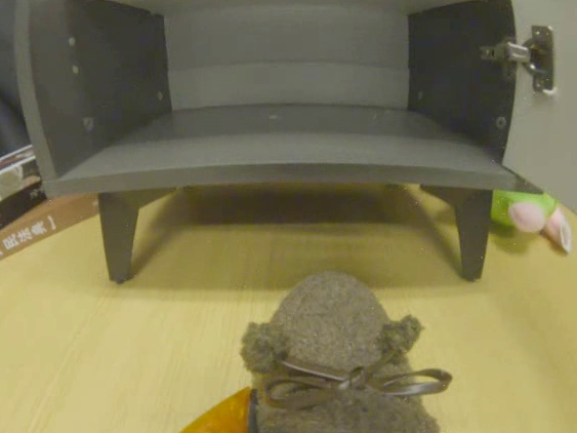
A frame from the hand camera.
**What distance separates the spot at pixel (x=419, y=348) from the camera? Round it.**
Relative to the camera, the spot at pixel (x=419, y=348) sits at a depth of 19 centimetres.

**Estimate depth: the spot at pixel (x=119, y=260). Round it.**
Relative to the camera, the spot at pixel (x=119, y=260) sits at a depth of 23 centimetres.

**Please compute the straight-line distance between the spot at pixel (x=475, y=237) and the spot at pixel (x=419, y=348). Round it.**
In the real scene, the spot at pixel (x=475, y=237) and the spot at pixel (x=419, y=348) are separated by 11 centimetres, point to point.

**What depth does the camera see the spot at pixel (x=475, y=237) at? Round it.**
The depth at the spot at pixel (x=475, y=237) is 23 centimetres.

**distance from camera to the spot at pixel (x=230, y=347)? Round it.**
Seen from the camera, the spot at pixel (x=230, y=347) lies at a depth of 19 centimetres.

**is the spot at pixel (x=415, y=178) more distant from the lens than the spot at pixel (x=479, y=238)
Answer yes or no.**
No

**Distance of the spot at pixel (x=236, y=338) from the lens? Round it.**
The depth of the spot at pixel (x=236, y=338) is 19 centimetres.

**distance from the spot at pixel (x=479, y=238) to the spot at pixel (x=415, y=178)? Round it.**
The distance separating the spot at pixel (x=479, y=238) and the spot at pixel (x=415, y=178) is roughly 11 centimetres.

